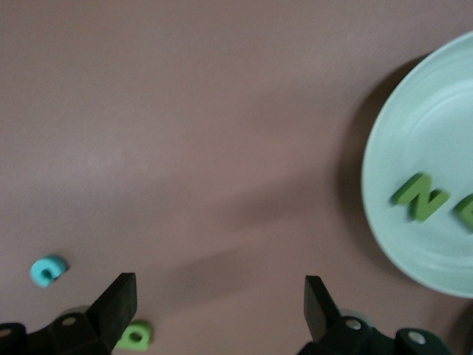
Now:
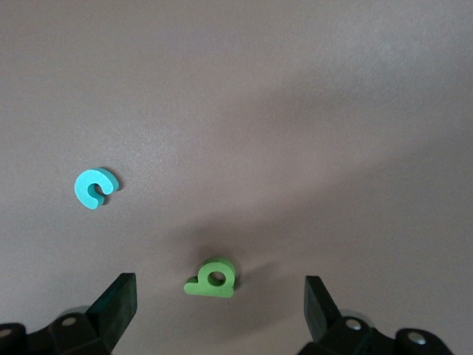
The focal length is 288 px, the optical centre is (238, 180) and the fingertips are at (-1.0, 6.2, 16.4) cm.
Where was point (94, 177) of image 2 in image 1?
[45, 264]
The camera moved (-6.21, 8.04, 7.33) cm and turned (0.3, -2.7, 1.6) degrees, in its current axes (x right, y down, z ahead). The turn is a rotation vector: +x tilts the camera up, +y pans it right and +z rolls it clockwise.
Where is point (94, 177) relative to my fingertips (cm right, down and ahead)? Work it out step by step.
Same point in image 1: (45, 264)
Lens distortion: small
Corrected for the turn = (45, 264) rotated by (-0.3, 2.7, -1.6) degrees = (66, 268)
Disparity in y = 268 - 177 = 91 px
Pixels from centre = 268 - 180 = 88 px
Depth = (focal length * move down - pixels from centre * move ahead) / disparity = (288 * 8.04 - 88 * 7.33) / 91 = (2315.52 - 645.04) / 91 = 1670.48 / 91 = 18.4 cm
Right of the camera = (x - centre x) * depth / focal length = (94 - 238) * 18.4 / 288 = -9.2 cm
Down from the camera = (y - centre y) * depth / focal length = (177 - 180) * 18.4 / 288 = -0.2 cm
From the fingertips = (right, down, depth) - fingertips = (-9.2, -0.2, 18.4) - (-1.0, 6.2, 16.4) = (-8.2, -6.4, 2.0) cm
Would closing now pinch that exact spot? no
